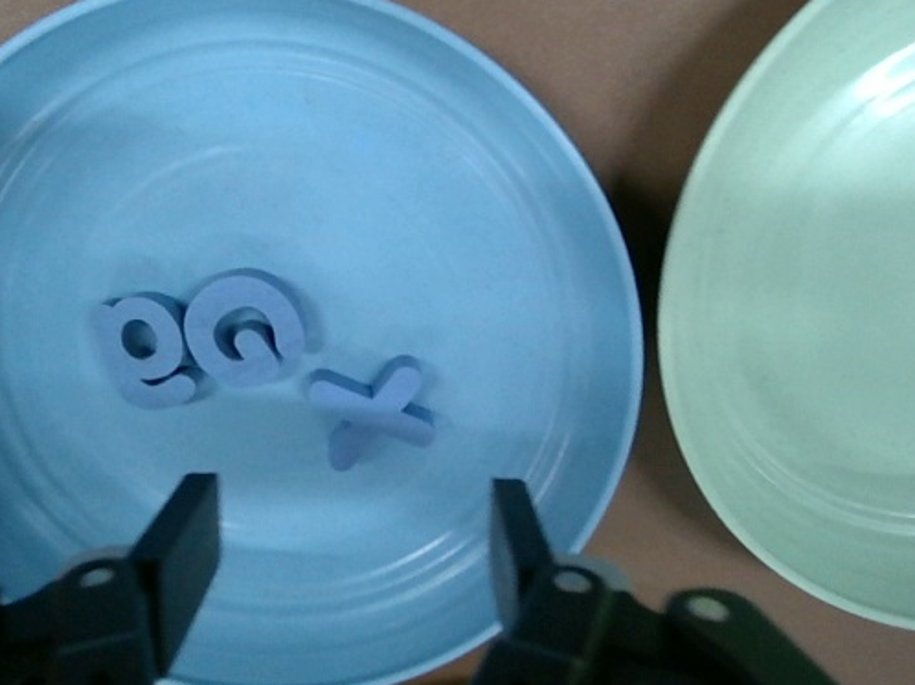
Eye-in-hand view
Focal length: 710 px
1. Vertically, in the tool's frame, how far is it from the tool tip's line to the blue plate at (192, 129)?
Up: 9.4 centimetres.
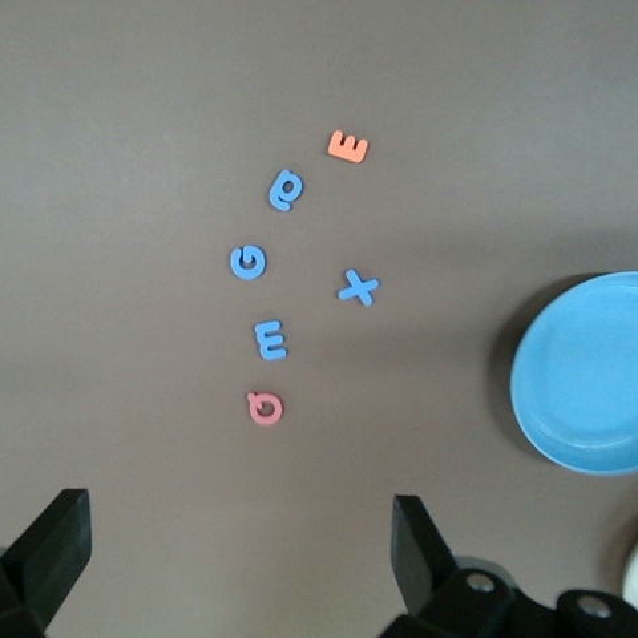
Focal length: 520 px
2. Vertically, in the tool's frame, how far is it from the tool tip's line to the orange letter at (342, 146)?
Up: 19.3 centimetres.
